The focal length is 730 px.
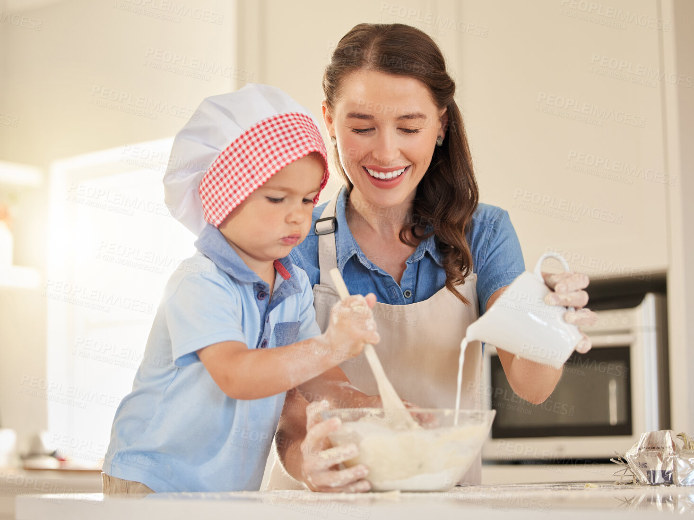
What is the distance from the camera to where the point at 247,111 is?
1.00m

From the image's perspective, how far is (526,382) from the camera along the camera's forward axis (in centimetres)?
117

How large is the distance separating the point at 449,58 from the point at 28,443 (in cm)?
227

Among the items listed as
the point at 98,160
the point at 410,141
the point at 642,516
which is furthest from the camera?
the point at 98,160

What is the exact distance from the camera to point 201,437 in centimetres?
94

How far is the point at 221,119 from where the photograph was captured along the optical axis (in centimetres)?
100

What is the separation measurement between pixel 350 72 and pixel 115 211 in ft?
7.25

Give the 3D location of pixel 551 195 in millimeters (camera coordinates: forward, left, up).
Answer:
(2165, -607, 191)

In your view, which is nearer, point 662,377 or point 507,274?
point 507,274

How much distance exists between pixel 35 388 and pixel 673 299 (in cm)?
268

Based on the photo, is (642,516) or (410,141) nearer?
(642,516)

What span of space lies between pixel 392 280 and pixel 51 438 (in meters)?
2.41

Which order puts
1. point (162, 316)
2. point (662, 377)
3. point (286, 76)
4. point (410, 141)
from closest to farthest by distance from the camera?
point (162, 316), point (410, 141), point (662, 377), point (286, 76)

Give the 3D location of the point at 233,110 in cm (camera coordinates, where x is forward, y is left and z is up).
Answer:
(101, 16, 21)

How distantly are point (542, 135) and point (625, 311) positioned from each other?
1.86 feet

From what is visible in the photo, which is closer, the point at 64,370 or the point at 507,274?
the point at 507,274

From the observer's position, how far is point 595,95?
211 centimetres

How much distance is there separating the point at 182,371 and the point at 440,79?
0.67m

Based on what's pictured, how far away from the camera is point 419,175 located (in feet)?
4.17

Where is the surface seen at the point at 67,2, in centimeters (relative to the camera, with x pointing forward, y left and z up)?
(342, 132, 122)

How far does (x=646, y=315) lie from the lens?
2055mm

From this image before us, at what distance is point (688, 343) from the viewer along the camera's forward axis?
6.32ft

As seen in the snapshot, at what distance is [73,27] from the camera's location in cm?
338
